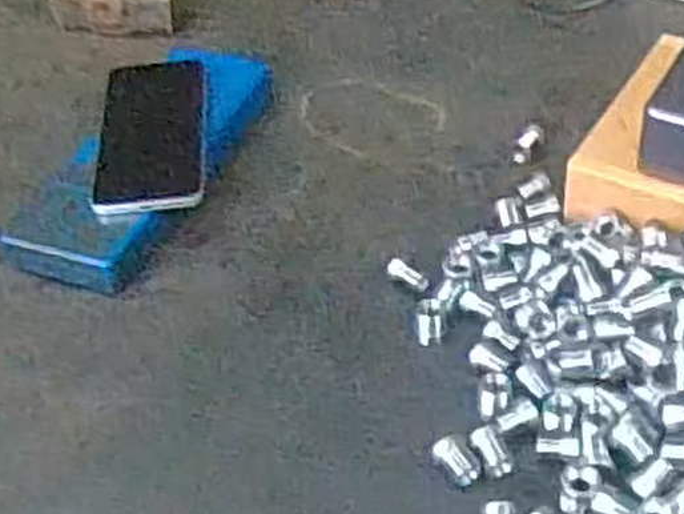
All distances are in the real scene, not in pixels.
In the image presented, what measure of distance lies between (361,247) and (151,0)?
1.168 feet

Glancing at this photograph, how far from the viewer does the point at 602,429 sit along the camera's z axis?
0.537 m

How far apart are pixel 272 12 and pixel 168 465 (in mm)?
472

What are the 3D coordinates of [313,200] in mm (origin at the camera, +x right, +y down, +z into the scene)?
(-20, -40, 724)

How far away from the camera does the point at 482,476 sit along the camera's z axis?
20.81 inches

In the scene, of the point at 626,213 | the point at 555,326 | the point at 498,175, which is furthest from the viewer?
the point at 498,175

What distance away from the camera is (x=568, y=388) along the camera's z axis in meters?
0.562

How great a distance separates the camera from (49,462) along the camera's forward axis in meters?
0.580

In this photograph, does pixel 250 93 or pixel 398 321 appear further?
pixel 250 93

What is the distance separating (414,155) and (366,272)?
131 mm

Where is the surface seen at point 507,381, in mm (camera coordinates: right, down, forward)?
(95, 72, 573)

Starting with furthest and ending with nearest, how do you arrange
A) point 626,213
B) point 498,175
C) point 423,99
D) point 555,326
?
1. point 423,99
2. point 498,175
3. point 626,213
4. point 555,326

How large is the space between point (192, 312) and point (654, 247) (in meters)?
0.293

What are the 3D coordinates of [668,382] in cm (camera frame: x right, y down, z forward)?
(17.7, 6.8, 53.6)

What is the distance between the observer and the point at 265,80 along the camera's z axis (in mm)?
826

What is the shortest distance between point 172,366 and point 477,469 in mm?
210

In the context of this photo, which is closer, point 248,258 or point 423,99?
point 248,258

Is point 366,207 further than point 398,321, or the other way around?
point 366,207

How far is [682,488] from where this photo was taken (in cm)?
50.3

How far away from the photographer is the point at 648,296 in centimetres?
57.0

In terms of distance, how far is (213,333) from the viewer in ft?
2.122

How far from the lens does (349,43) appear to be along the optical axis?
0.872 meters

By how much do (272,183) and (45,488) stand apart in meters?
0.276
